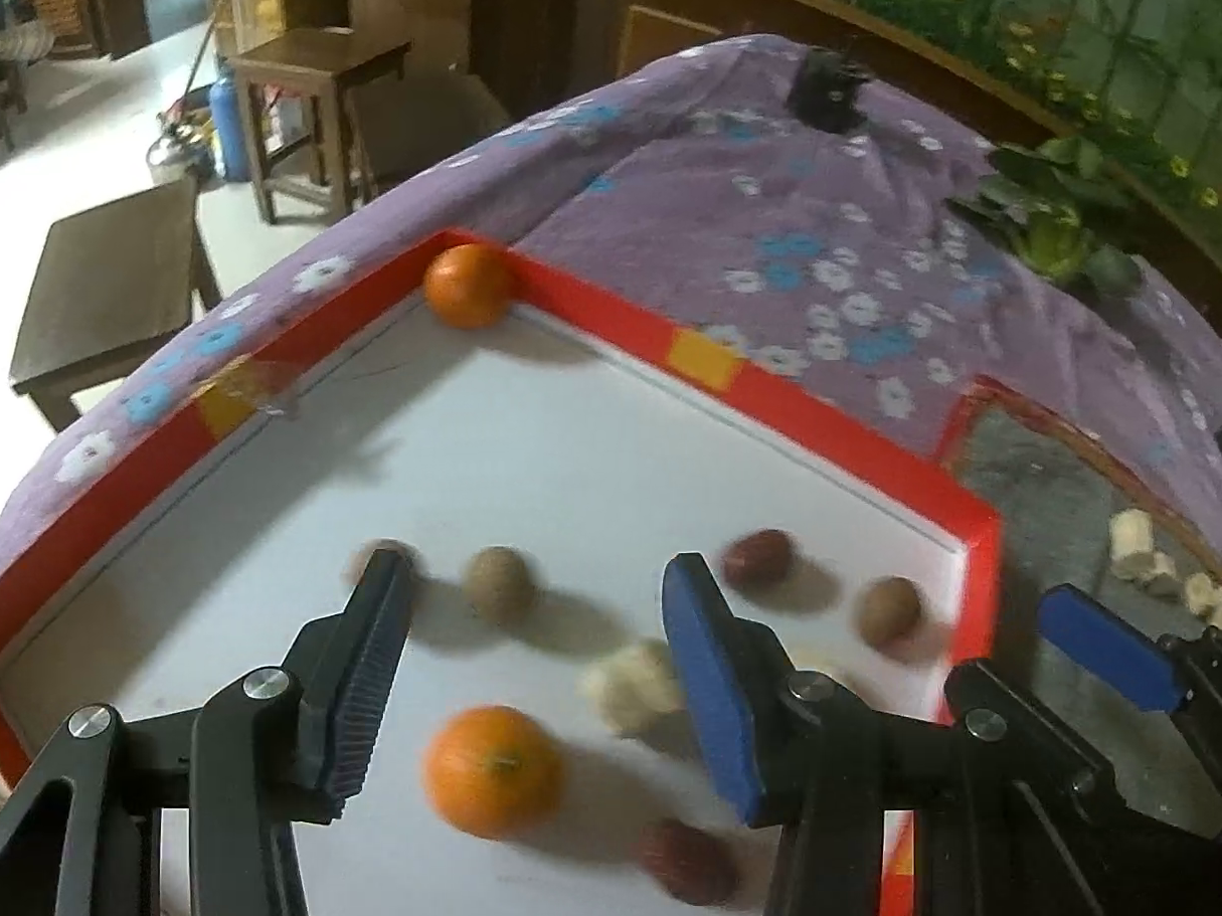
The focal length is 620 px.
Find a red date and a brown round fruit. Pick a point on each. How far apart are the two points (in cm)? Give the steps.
Red date: at (759, 558), depth ≈ 17.9 cm
Brown round fruit: at (503, 583), depth ≈ 16.4 cm
Gap across the image ≈ 7.8 cm
Depth gap = 17.9 − 16.4 = 1.5 cm
Total distance = √(gap across the image² + depth gap²) = √(7.8² + 1.5²) = 7.9 cm
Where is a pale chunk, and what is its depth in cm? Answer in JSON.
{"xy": [628, 683], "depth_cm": 13.8}
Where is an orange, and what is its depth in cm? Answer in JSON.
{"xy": [491, 767], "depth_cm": 12.0}
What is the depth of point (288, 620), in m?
0.17
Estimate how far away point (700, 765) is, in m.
0.15
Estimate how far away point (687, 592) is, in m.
0.10
